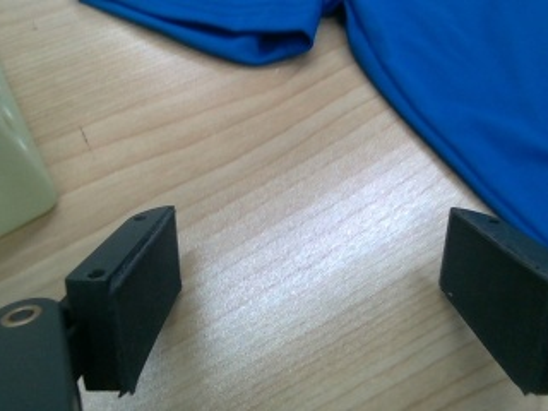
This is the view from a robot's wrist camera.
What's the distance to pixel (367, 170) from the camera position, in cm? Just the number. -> 12.6
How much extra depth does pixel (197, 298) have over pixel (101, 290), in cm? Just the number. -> 4.5
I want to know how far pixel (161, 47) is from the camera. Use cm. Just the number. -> 15.8
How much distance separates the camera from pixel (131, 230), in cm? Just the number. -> 7.9
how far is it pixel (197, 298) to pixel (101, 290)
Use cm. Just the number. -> 4.7
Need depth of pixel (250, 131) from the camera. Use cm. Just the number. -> 13.5
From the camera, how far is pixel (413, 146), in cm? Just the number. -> 13.0
